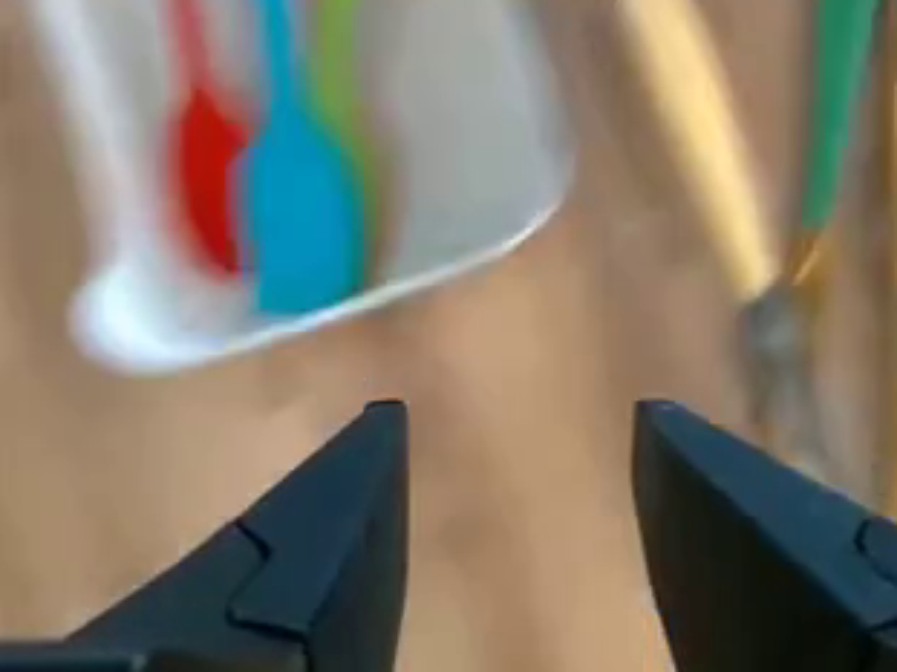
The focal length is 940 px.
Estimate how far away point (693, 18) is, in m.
0.322
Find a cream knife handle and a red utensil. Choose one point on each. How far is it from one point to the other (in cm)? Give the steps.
Cream knife handle: at (659, 12), depth ≈ 32.2 cm
Red utensil: at (209, 128), depth ≈ 30.6 cm
Offset across the image ≈ 15.6 cm
Depth offset = 32.2 − 30.6 = 1.6 cm
Total distance = √(offset across the image² + depth offset²) = √(15.6² + 1.6²) = 15.7 cm
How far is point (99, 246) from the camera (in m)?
0.340
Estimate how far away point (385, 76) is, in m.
0.328
